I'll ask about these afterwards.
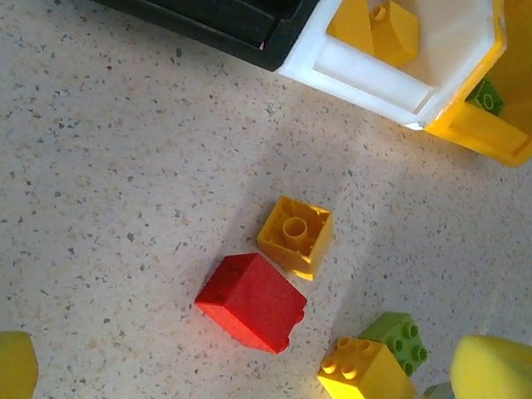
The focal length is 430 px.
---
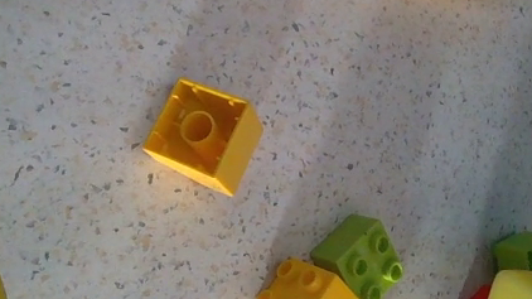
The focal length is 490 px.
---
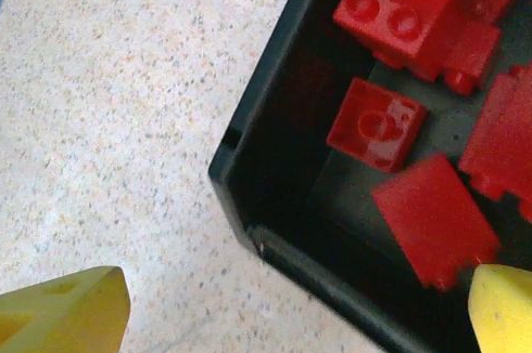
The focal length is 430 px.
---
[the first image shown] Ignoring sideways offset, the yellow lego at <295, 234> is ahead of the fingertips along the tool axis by 13.8 cm.
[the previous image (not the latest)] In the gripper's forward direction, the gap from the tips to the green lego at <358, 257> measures 9.8 cm.
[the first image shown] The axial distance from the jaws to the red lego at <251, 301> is 8.7 cm.
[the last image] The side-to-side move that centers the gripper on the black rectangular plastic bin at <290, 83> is 0.2 cm left.
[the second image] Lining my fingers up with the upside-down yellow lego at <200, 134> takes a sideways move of 1.7 cm left.
